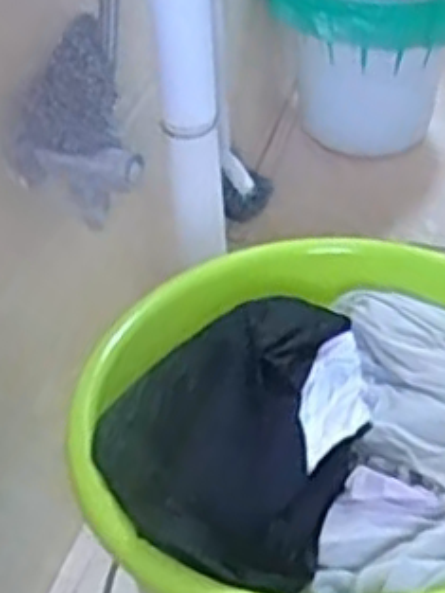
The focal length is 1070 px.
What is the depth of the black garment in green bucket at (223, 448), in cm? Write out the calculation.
Opposite edges: (273, 296), (273, 592)
Actual size ≈ 17.9 cm
Size in pixels = 592 − 296 = 296 px
Distance = focal length × actual size / size in pixels = 1070 × 17.9 / 296 = 64.7 cm
